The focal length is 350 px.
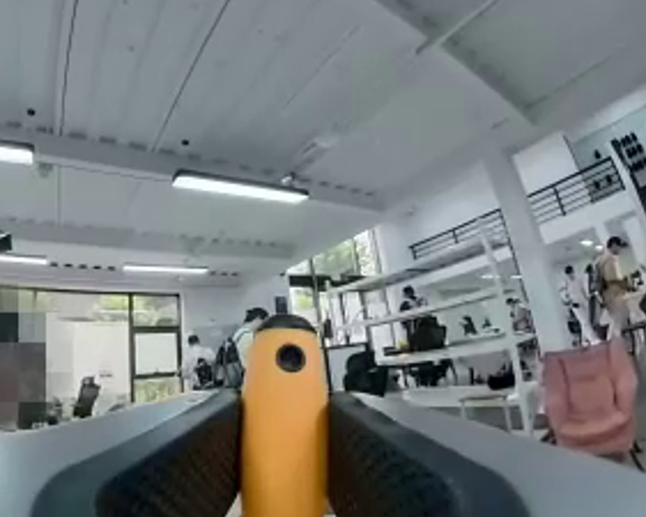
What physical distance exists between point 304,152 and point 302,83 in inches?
33.98

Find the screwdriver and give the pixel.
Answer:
(283, 490)

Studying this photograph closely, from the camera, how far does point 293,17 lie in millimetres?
1636

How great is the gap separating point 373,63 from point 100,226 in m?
3.650

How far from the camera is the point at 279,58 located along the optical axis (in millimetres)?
1914

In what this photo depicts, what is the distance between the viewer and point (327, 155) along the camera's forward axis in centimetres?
310.1

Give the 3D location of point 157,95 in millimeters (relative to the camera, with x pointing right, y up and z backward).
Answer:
(-1093, 1082, -2008)

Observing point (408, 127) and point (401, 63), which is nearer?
point (401, 63)

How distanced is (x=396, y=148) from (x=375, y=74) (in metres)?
1.042

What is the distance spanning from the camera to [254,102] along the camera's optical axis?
2275 mm

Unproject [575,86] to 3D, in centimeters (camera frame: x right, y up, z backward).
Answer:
(215.0, 137.7, -240.6)

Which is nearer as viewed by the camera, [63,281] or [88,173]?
[88,173]

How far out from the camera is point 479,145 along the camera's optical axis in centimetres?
310.9

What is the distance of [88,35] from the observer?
1.420 meters

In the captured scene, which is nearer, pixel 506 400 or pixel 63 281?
pixel 506 400

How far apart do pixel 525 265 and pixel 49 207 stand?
472.2 centimetres

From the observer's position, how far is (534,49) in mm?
2067

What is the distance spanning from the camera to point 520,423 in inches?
100.11
